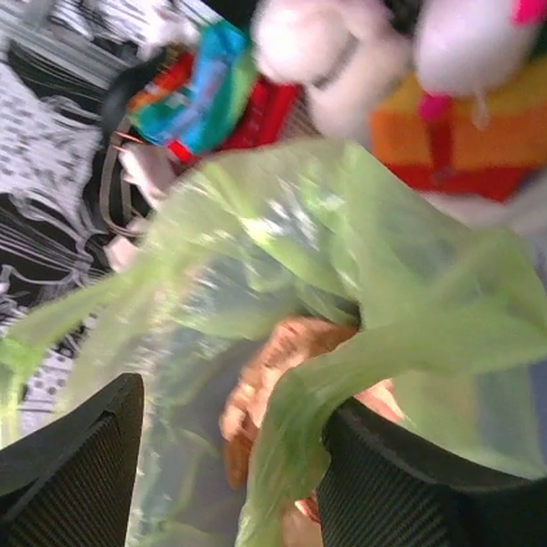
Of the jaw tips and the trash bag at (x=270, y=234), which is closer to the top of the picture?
the trash bag at (x=270, y=234)
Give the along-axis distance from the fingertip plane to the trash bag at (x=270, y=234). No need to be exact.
about 11 cm
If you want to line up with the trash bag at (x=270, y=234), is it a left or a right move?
right
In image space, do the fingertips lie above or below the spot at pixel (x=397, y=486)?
above
